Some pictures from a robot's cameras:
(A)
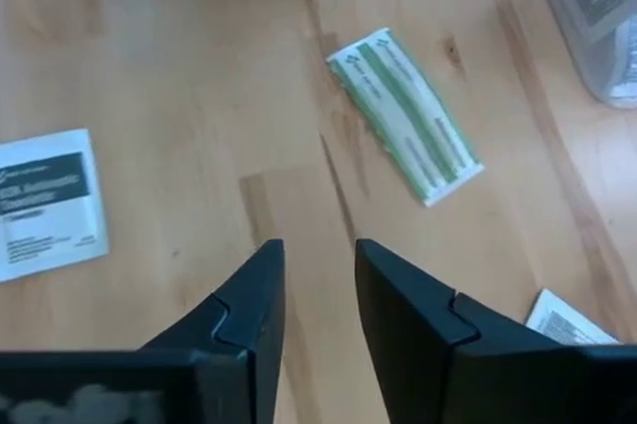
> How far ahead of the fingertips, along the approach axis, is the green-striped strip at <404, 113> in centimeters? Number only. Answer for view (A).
12
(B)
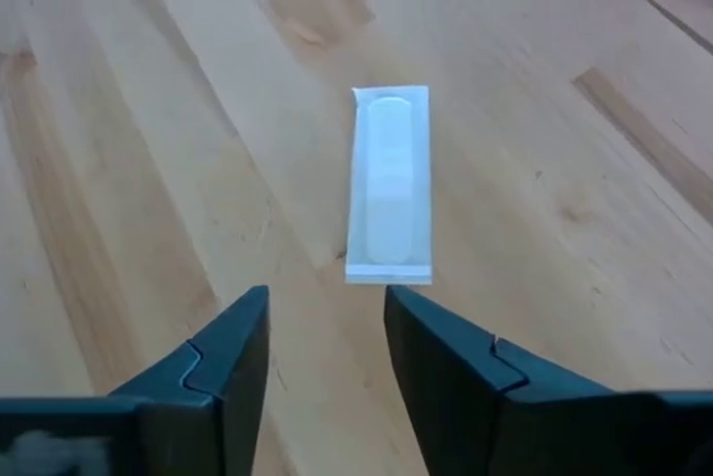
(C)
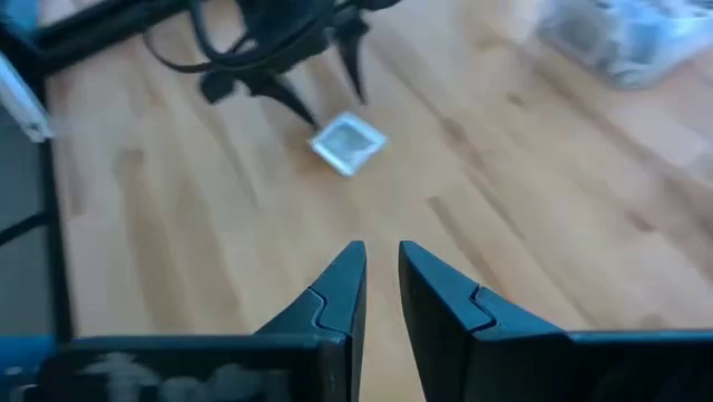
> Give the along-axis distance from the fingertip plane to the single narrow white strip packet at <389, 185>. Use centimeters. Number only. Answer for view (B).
9
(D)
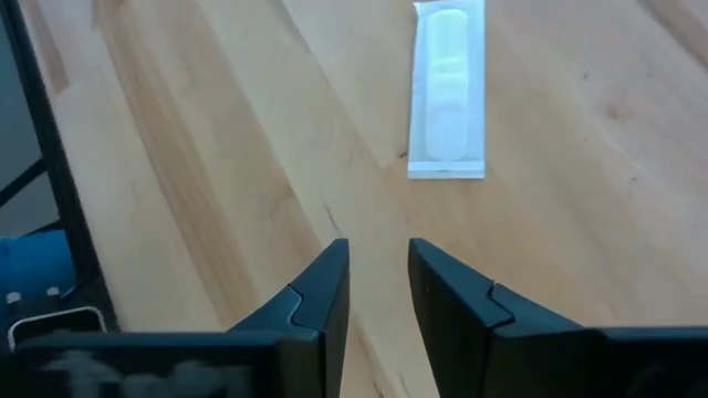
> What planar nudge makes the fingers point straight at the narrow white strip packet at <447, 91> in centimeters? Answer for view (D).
right by 3, up by 4
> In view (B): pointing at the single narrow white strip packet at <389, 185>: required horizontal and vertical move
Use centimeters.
right by 3, up by 1
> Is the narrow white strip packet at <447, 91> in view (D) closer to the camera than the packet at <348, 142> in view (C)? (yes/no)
yes
